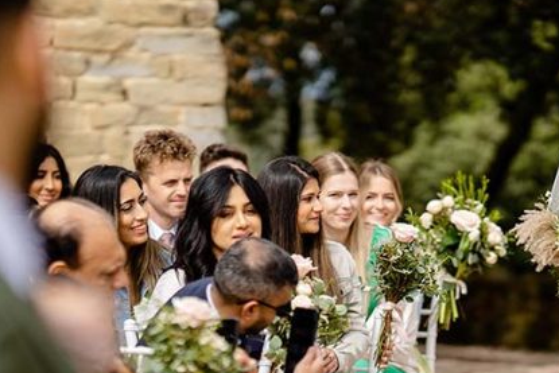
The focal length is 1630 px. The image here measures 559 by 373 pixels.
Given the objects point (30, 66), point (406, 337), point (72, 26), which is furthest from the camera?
point (72, 26)

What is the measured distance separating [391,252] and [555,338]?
15.5m

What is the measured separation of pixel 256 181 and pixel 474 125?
18.6m

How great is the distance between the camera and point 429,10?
21.1 m

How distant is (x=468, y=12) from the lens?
67.2ft

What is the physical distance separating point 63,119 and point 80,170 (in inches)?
17.1

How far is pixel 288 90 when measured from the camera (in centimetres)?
2292

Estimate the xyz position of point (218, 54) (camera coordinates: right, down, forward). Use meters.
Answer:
(-0.51, -1.11, 14.01)

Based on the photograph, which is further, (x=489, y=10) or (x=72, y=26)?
(x=489, y=10)

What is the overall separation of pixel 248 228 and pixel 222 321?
56.1 inches

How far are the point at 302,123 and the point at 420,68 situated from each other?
237 centimetres

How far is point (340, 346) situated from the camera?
6.53 m

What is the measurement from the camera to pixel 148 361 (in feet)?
13.2

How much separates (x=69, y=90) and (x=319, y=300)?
319 inches

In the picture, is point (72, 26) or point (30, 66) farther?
point (72, 26)

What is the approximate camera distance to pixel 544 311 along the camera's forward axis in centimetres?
2267

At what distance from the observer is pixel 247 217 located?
5.65m

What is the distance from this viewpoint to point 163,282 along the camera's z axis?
5.70 meters

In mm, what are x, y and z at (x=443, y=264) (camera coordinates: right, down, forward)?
(812, 385, 8043)

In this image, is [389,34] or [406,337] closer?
[406,337]

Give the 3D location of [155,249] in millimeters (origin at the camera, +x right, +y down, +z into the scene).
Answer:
(-502, 258, 6679)

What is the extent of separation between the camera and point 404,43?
2198 centimetres

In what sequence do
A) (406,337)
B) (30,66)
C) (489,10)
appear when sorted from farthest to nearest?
(489,10), (406,337), (30,66)
